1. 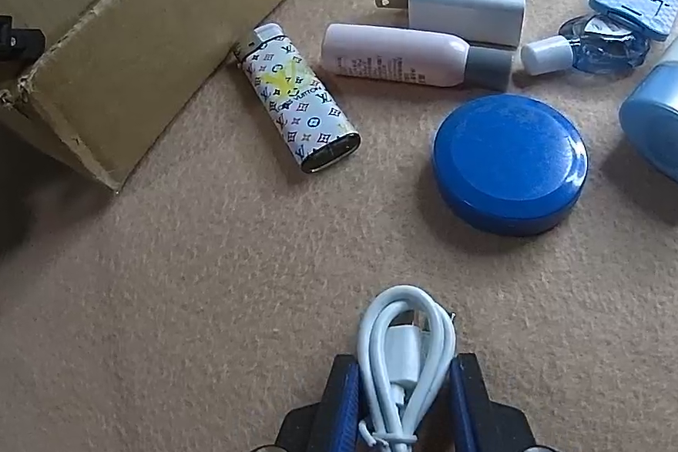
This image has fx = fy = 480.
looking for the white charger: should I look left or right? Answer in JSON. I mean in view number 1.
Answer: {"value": "right"}
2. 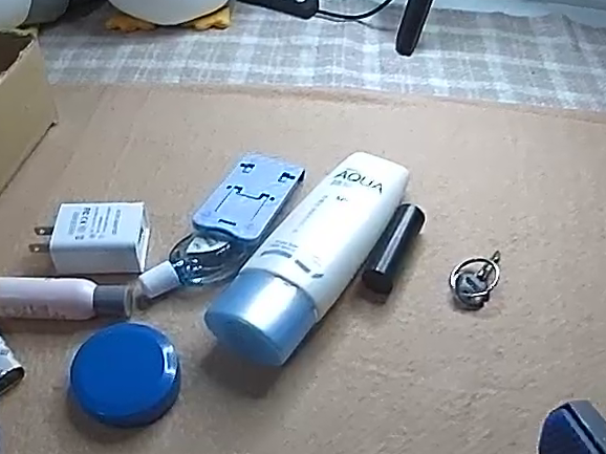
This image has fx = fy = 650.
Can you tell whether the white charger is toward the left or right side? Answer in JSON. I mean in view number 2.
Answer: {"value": "left"}
